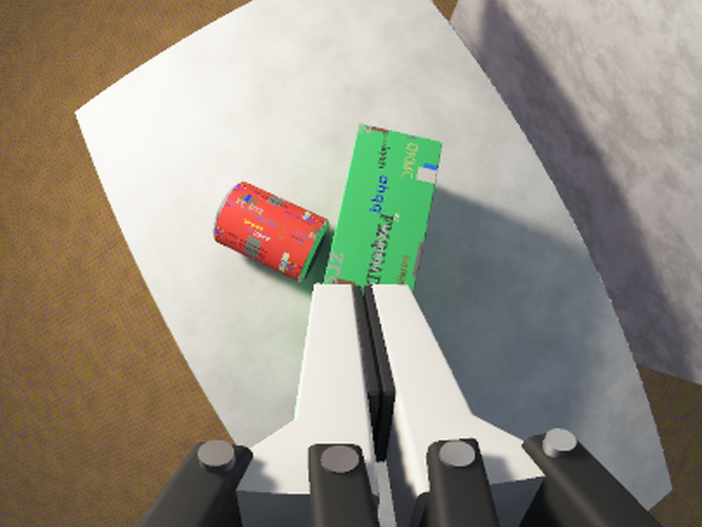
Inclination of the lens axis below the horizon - 89 deg
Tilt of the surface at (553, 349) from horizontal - 0 deg
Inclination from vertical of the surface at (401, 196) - 90 deg
